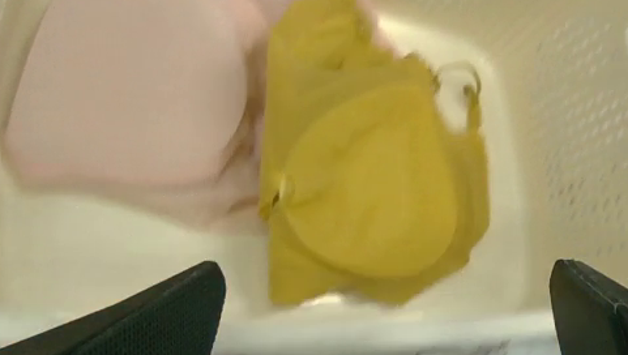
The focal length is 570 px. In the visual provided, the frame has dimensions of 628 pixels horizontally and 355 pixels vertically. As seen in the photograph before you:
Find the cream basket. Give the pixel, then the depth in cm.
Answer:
[586,77], 37.0 cm

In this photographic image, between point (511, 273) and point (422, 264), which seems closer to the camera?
point (422, 264)

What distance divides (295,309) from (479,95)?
0.228 metres

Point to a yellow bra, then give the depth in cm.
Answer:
[371, 175], 33.9 cm

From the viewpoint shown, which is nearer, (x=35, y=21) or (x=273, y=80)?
(x=273, y=80)

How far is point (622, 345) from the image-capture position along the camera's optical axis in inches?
3.58

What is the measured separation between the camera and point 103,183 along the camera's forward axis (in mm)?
344

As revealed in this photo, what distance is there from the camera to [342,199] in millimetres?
327

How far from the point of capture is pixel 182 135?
34.4 centimetres

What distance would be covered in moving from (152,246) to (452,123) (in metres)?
0.233

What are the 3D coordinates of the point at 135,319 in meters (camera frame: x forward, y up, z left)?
(0.107, -0.025, 0.031)

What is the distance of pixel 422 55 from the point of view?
17.57 inches

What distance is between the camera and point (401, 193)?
0.344 m

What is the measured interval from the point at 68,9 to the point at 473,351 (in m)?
0.334

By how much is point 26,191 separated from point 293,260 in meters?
0.153

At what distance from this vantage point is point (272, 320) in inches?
13.86

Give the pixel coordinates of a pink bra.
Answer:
[136,64]

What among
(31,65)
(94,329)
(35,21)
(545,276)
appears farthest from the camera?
(545,276)

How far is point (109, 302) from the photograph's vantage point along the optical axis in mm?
335

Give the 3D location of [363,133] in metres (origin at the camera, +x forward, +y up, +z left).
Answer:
(0.343, 0.026, -0.031)
